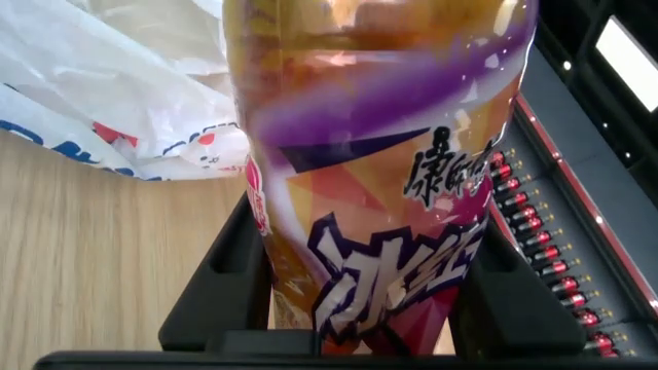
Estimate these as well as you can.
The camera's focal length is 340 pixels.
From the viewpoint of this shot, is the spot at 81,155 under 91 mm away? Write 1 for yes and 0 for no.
0
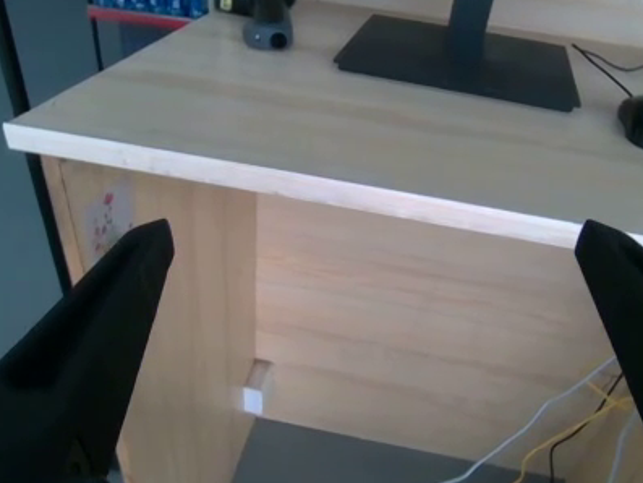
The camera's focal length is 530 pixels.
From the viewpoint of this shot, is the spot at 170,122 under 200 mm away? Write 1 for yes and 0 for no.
0
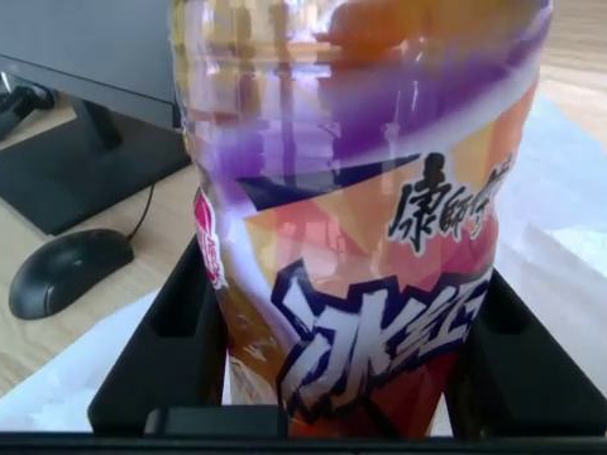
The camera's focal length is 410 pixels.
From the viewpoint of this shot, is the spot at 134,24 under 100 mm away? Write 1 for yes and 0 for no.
0
